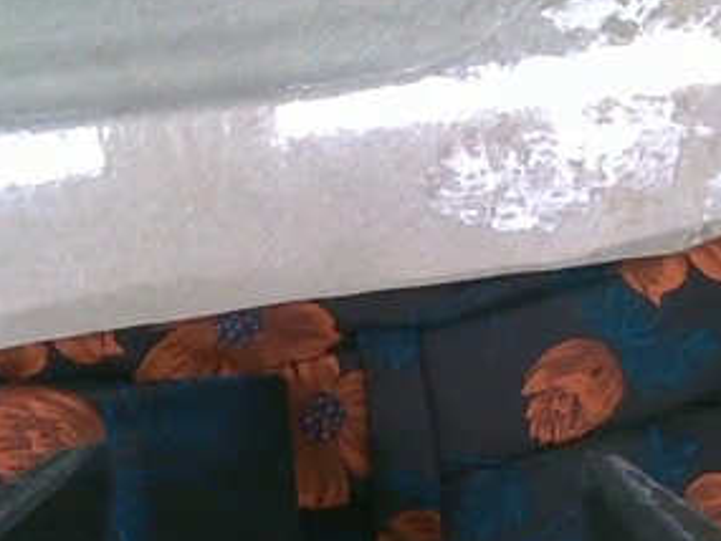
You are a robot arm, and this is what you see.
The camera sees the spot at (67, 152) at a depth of 22 centimetres.
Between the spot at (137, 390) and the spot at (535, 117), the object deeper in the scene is the spot at (535, 117).
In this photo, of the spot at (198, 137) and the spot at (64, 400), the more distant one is the spot at (198, 137).
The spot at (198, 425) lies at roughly 18 centimetres from the camera.
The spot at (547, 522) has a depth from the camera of 22 centimetres.
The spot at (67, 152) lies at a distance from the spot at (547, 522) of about 13 centimetres.
